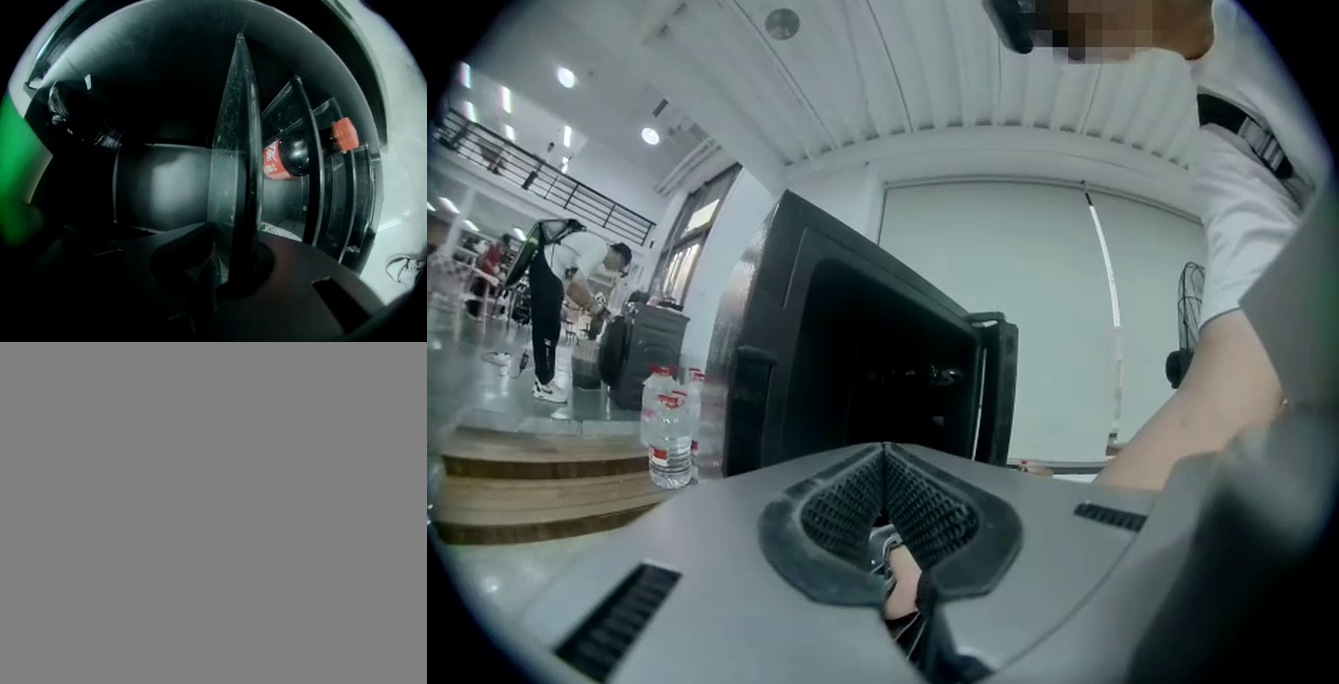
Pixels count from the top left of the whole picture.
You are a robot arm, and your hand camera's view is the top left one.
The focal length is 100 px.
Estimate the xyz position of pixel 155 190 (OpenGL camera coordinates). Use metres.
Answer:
(-0.187, -0.056, -0.285)

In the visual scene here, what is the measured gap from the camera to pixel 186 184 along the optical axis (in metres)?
0.302

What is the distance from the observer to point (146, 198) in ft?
0.910

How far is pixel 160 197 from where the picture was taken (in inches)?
11.22

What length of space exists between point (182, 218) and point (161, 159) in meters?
0.195

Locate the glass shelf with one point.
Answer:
(234, 153)

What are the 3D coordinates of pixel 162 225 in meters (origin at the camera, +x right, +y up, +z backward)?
(-0.163, -0.166, -0.274)

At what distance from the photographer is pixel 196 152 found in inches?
12.54

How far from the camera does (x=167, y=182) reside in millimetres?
294

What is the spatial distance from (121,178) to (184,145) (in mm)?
247

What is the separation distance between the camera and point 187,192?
11.78 inches

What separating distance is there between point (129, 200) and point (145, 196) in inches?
2.42

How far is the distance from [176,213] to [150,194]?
0.102 metres

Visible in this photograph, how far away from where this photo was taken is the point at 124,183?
27.0 centimetres
